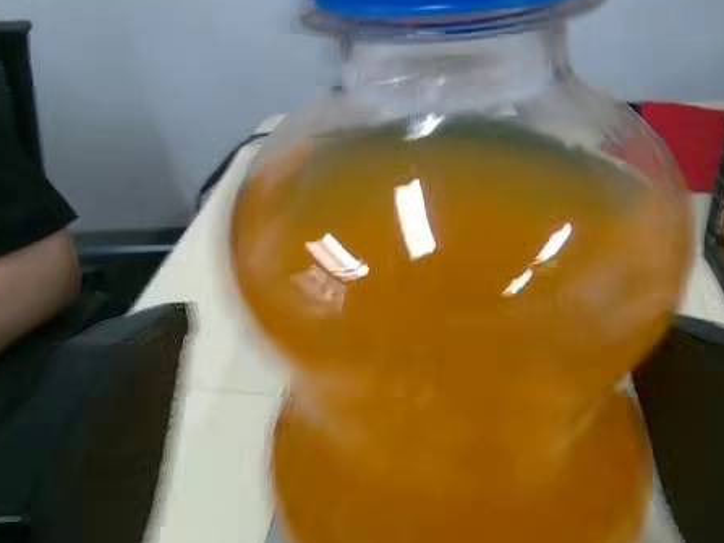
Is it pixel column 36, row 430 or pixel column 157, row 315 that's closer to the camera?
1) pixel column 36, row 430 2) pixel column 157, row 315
1) pixel column 36, row 430

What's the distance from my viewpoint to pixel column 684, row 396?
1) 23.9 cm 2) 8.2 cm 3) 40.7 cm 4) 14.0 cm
2) 8.2 cm

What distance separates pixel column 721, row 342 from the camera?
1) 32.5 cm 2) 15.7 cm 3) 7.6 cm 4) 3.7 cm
3) 7.6 cm

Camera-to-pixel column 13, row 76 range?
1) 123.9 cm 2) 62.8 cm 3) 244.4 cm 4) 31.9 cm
2) 62.8 cm

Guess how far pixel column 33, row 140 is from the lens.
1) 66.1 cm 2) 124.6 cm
1) 66.1 cm

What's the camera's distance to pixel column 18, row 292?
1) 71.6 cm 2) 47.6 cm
2) 47.6 cm

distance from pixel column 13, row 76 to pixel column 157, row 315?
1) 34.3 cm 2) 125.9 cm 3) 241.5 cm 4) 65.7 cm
4) 65.7 cm

